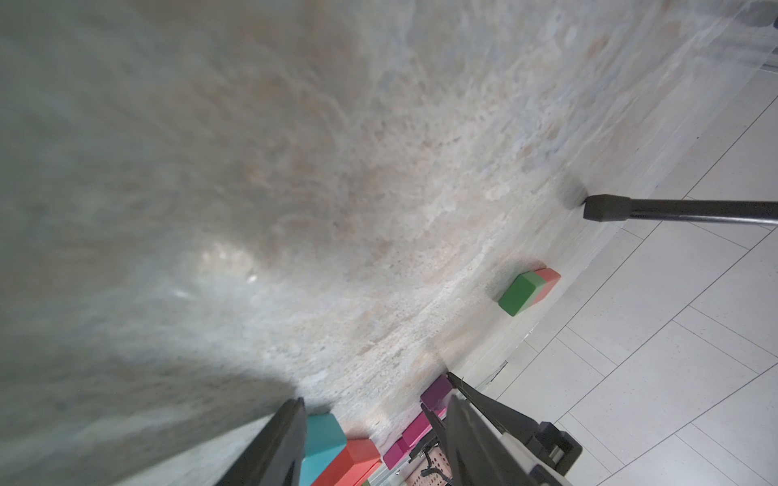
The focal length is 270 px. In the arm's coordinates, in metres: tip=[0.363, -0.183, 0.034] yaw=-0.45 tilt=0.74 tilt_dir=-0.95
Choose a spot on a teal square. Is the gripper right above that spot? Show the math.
Teal square: pixel (323, 440)
Where the gripper would land: (346, 362)
Gap right in the picture ≈ -0.020 m
Gap up in the picture ≈ -0.021 m
Picture right, in the arm's axes = (cos(yaw), sin(yaw)) = (cos(-0.45), sin(-0.45)) = (0.900, -0.435)
Picture up, in the arm's axes = (-sin(yaw), cos(yaw)) = (0.435, 0.900)
Move = gap right × picture right + gap up × picture up = -0.020 × (0.900, -0.435) + (-0.021) × (0.435, 0.900) = (-0.027, -0.010) m
New position = tip + move = (0.363, -0.183) + (-0.027, -0.010) = (0.336, -0.193) m
Length of the move = √((-0.027)² + (-0.010)²) = 0.029 m
Lined up (within 0.02 m)? 0.029 ≥ 0.02, so no
